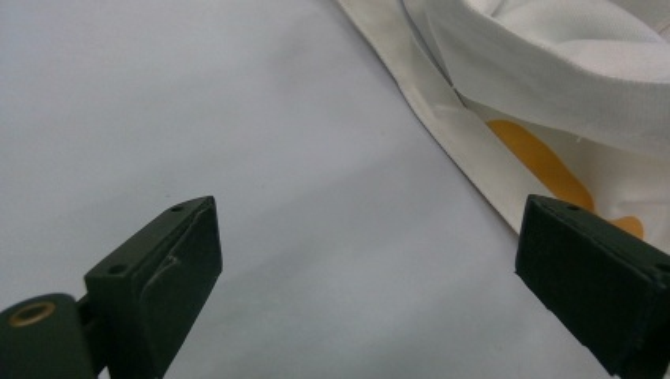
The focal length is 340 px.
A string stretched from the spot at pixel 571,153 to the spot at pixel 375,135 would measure 0.096 metres.
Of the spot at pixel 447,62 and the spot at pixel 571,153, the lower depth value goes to the spot at pixel 447,62.
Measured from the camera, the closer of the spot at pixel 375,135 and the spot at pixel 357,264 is the spot at pixel 357,264.
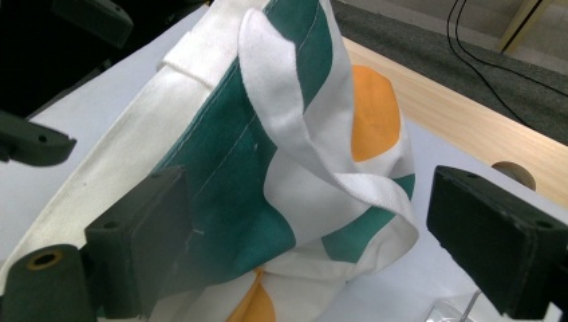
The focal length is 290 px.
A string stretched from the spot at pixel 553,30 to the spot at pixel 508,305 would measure 1.591 metres.
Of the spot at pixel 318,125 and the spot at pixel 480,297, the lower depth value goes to the spot at pixel 318,125.
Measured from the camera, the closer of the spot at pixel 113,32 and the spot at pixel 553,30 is the spot at pixel 113,32.
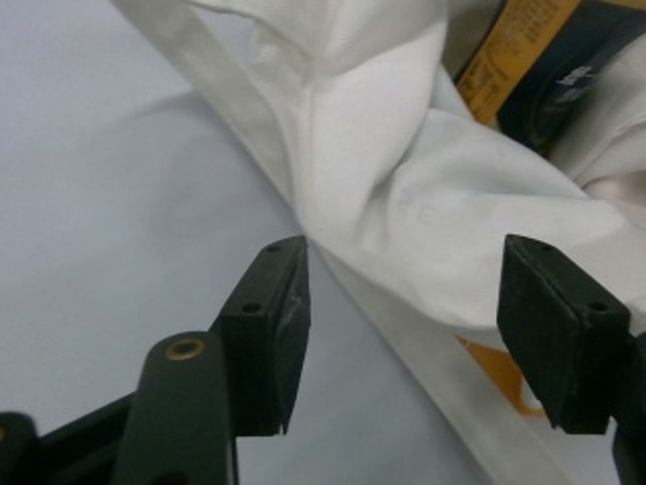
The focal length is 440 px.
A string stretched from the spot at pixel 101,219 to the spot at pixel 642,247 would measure 0.219 metres.
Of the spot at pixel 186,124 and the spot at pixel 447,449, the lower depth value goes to the spot at pixel 447,449.
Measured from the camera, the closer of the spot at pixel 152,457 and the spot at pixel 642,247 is the spot at pixel 152,457.
